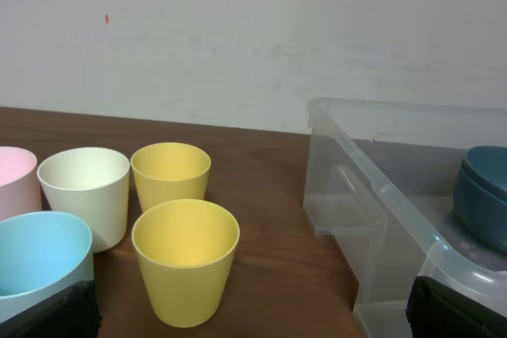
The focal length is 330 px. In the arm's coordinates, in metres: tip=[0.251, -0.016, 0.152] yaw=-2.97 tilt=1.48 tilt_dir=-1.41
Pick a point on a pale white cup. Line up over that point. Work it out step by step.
Pale white cup: at (83, 174)
Spot straight below the gripper: below the image
Offset right in the image ≈ -0.152 m
Offset up in the image ≈ 0.215 m
Image right, in the arm's axes = (cos(yaw), sin(yaw)) = (cos(-2.97), sin(-2.97)) = (-0.985, -0.171)
Image up, in the arm's axes = (-sin(yaw), cos(yaw)) = (0.171, -0.985)
Move = offset right · image right + offset up · image up = -0.152 · (-0.985, -0.171) + 0.215 · (0.171, -0.985) = (0.186, -0.186) m
Goal = tip + move = (0.251, -0.016) + (0.186, -0.186) = (0.437, -0.202) m
Length of the move = √(0.186² + (-0.186)²) = 0.263 m
Lined up before moving (within 0.02 m)? 0.263 ≥ 0.02, so no
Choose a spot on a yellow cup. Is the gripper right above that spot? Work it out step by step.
Yellow cup: at (186, 231)
Spot straight below the gripper: below the image
Offset right in the image ≈ -0.038 m
Offset up in the image ≈ 0.147 m
Image right, in the arm's axes = (cos(yaw), sin(yaw)) = (cos(-2.97), sin(-2.97)) = (-0.985, -0.171)
Image up, in the arm's axes = (-sin(yaw), cos(yaw)) = (0.171, -0.985)
Move = offset right · image right + offset up · image up = -0.038 · (-0.985, -0.171) + 0.147 · (0.171, -0.985) = (0.063, -0.138) m
Goal = tip + move = (0.251, -0.016) + (0.063, -0.138) = (0.314, -0.154) m
Length of the move = √(0.063² + (-0.138)²) = 0.152 m
Lined up (within 0.02 m)? 0.152 ≥ 0.02, so no
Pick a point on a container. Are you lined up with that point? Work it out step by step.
Container: at (388, 148)
Spot straight below the gripper: below the image
Offset right in the image ≈ 0.188 m
Offset up in the image ≈ 0.307 m
Image right, in the arm's axes = (cos(yaw), sin(yaw)) = (cos(-2.97), sin(-2.97)) = (-0.985, -0.171)
Image up, in the arm's axes = (-sin(yaw), cos(yaw)) = (0.171, -0.985)
Move = offset right · image right + offset up · image up = 0.188 · (-0.985, -0.171) + 0.307 · (0.171, -0.985) = (-0.133, -0.335) m
Goal = tip + move = (0.251, -0.016) + (-0.133, -0.335) = (0.118, -0.351) m
Length of the move = √((-0.133)² + (-0.335)²) = 0.360 m
Lined up (within 0.02 m)? 0.360 ≥ 0.02, so no
